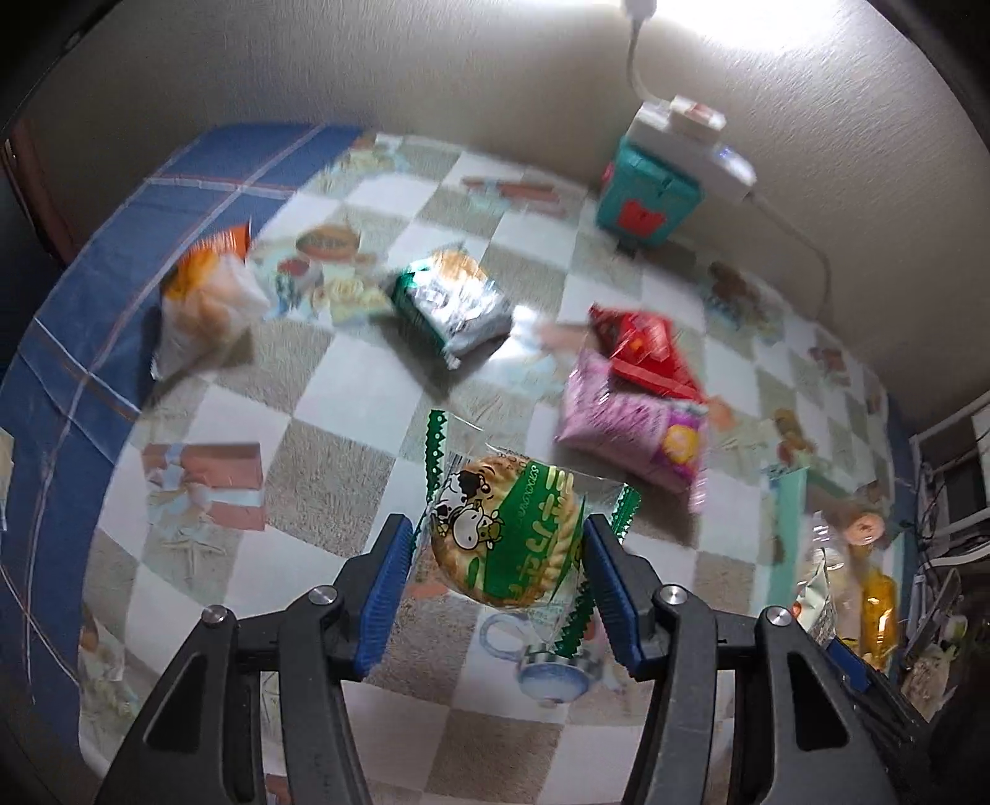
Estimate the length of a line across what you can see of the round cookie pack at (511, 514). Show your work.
Actual size: about 4.7 cm
Edge pixels: (477, 600), (533, 460)
Apparent size = sqrt((533 - 477)^2 + (600 - 460)^2) = 151 px
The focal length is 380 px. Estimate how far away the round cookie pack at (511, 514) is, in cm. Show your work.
Depth = focal length * actual size / apparent size = 380 * 4.7 / 151 = 11.8 cm
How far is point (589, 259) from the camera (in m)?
0.30
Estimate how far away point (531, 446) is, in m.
0.23
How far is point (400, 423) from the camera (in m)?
0.21
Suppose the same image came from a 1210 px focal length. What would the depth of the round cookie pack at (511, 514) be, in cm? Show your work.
Depth = focal length * actual size / apparent size = 1210 * 4.7 / 151 = 37.7 cm
